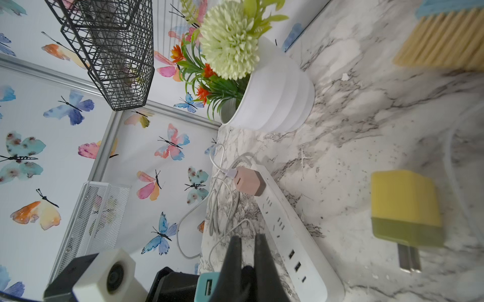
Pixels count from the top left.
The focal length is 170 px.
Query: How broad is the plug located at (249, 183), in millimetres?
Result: Close to 53 millimetres.
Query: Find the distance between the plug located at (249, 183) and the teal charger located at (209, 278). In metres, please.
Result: Estimated: 0.137 metres.
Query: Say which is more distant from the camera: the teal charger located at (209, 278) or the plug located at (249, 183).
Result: The plug is the farther one.
